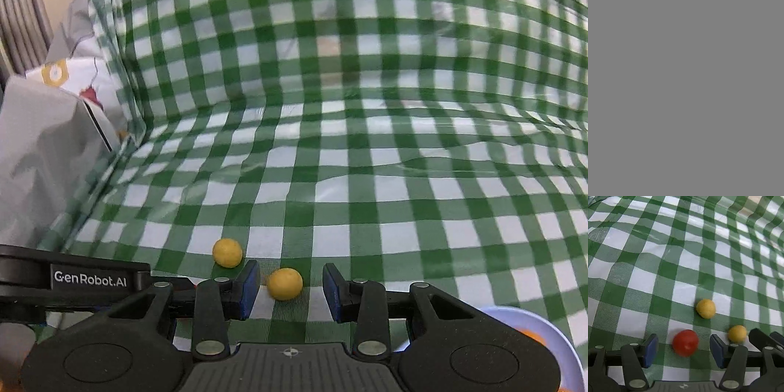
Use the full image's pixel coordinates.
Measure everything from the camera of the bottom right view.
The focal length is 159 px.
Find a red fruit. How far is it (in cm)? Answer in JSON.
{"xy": [685, 343], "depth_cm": 17.2}
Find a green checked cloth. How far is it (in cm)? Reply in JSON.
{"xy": [646, 276], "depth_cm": 20.8}
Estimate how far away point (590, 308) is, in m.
0.161
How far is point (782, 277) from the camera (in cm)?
33.4
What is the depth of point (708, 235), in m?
0.293
